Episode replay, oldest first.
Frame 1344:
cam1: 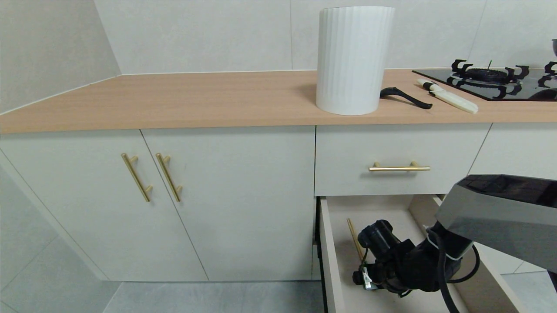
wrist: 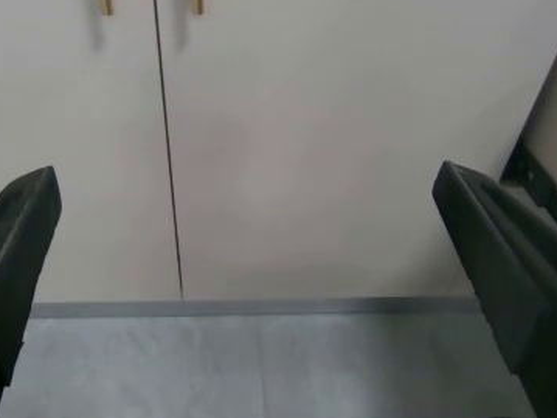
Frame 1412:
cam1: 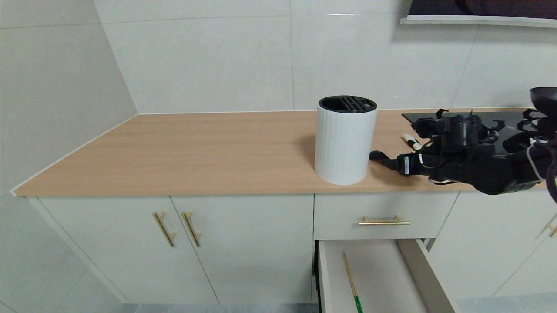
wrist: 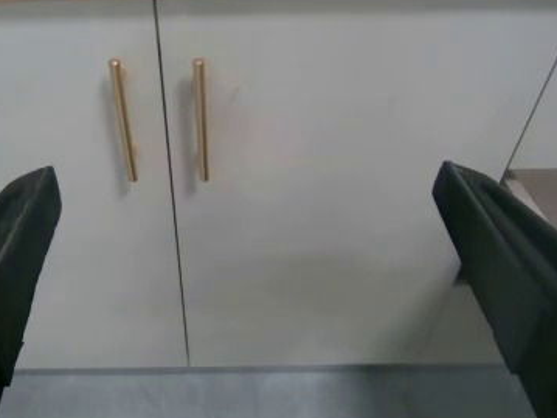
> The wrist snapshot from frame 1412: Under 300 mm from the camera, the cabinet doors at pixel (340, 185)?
no
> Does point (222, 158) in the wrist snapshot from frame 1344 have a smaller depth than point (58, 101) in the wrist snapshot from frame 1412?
no
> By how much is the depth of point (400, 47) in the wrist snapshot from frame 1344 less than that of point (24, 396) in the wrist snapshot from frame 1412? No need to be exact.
331 mm
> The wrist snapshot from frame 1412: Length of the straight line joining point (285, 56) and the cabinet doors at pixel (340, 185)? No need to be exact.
about 191 mm
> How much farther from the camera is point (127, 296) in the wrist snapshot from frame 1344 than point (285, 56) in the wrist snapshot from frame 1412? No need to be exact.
224 mm
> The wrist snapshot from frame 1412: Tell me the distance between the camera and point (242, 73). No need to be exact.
about 526 mm
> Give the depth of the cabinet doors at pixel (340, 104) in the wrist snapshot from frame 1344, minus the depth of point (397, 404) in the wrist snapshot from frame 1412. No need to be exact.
-373 mm
